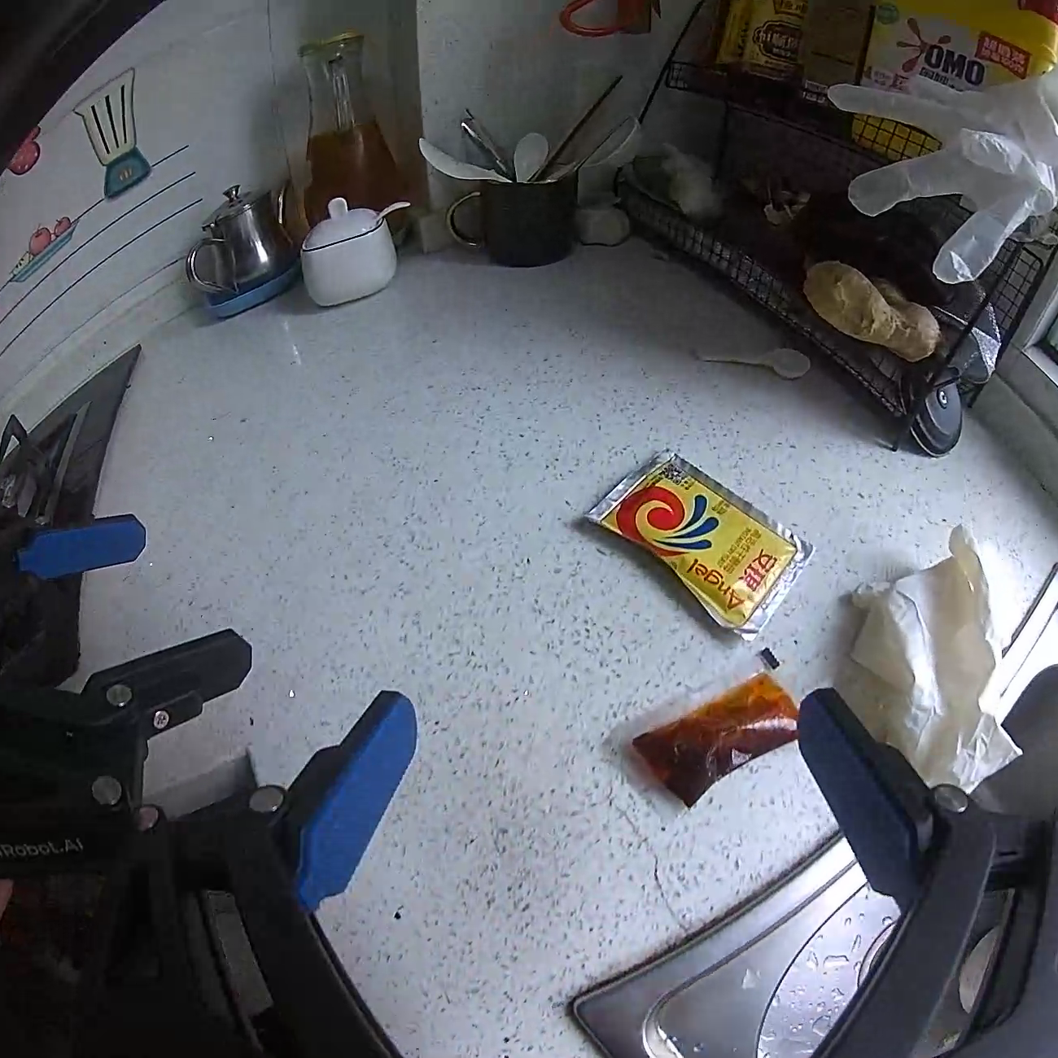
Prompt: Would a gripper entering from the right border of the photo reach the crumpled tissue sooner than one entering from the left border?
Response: Yes

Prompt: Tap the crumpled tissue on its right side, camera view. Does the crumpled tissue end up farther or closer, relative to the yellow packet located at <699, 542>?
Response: Closer

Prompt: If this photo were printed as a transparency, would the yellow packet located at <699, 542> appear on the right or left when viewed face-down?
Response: Left

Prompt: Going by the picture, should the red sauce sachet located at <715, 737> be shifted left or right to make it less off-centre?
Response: Left

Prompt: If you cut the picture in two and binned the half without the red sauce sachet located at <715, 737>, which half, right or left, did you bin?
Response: Left

